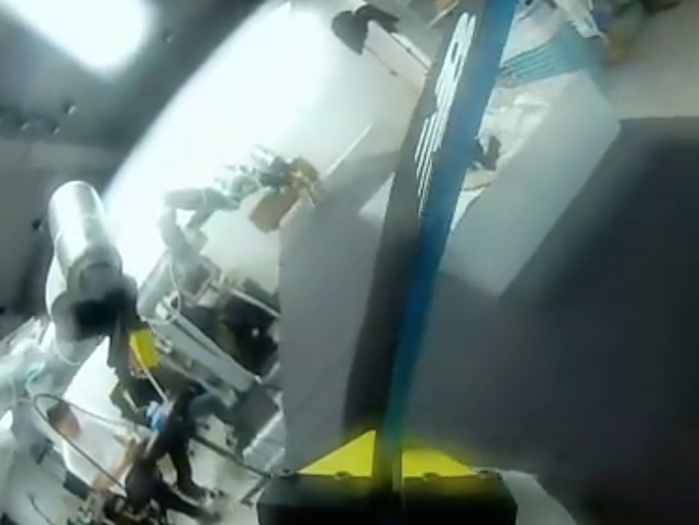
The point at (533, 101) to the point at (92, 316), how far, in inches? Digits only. 25.2
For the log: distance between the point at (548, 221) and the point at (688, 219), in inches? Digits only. 6.8
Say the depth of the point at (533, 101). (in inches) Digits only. 18.6
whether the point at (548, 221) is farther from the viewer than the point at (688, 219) yep
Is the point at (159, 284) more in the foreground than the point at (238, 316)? yep
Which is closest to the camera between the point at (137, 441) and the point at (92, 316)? point at (92, 316)
